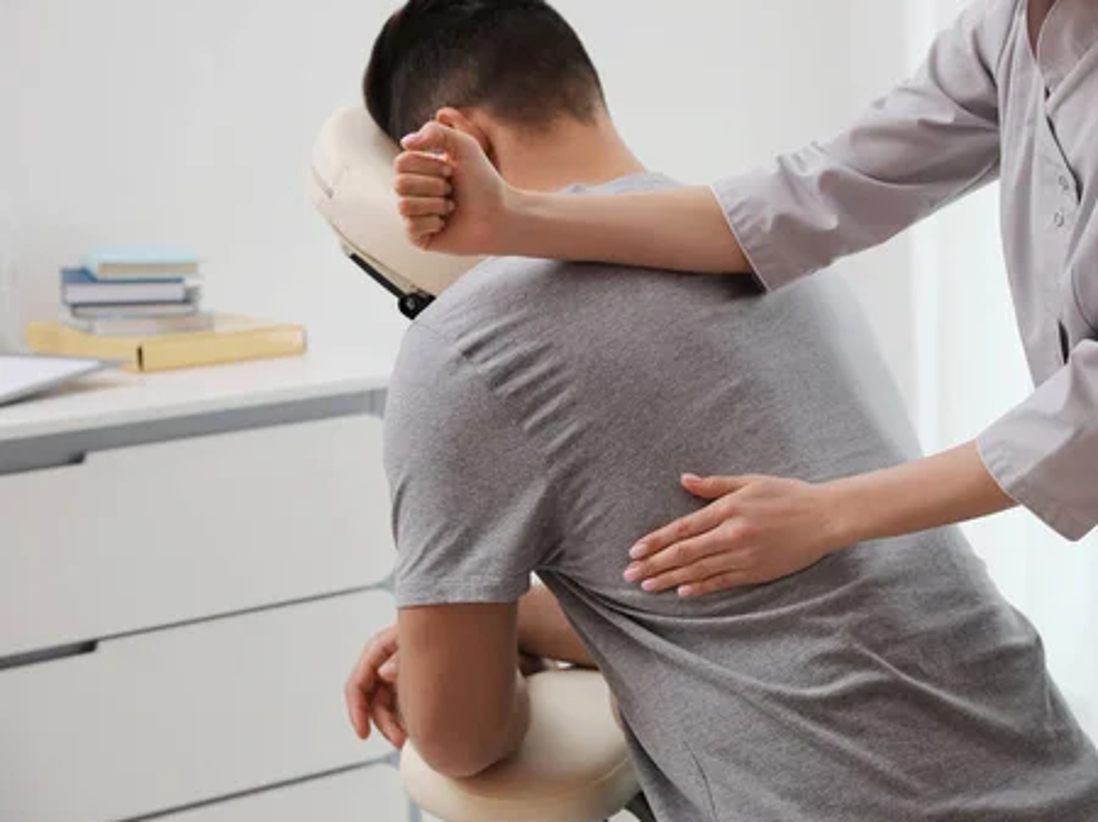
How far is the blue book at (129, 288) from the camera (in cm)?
251.4
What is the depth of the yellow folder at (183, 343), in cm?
251.8
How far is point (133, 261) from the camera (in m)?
2.520
